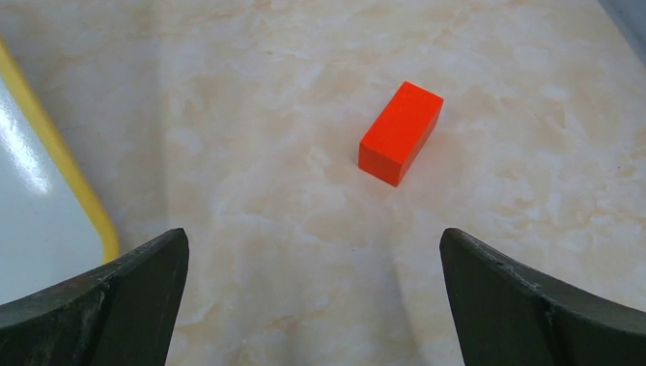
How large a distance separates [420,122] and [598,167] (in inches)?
4.26

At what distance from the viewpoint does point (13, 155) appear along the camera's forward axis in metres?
0.158

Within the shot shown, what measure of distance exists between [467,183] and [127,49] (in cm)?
23.8

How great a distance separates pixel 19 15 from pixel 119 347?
314 millimetres

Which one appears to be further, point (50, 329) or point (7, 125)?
point (7, 125)

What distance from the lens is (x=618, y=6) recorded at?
31.6 centimetres

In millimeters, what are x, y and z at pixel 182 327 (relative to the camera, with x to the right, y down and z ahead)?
(-66, 68, 196)

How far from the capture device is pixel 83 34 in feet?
0.958

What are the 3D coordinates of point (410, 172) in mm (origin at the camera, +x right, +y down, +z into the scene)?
(49, -6, 234)

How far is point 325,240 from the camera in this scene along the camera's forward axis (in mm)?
216

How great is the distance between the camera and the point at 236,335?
0.637ft

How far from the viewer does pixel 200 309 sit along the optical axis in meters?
0.200

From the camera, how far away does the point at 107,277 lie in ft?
0.310

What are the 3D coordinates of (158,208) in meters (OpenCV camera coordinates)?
(-0.089, 0.014, 0.227)

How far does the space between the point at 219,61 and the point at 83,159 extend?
4.07 inches

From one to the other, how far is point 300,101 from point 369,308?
0.428ft

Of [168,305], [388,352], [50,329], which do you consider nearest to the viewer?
[50,329]

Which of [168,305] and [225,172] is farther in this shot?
[225,172]

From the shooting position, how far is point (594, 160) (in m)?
0.235

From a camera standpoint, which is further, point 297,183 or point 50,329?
point 297,183

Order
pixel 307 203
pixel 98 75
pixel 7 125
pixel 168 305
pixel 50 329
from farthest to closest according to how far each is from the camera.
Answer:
1. pixel 98 75
2. pixel 307 203
3. pixel 7 125
4. pixel 168 305
5. pixel 50 329

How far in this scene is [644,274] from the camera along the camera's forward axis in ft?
0.668

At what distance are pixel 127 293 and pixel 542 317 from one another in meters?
0.092
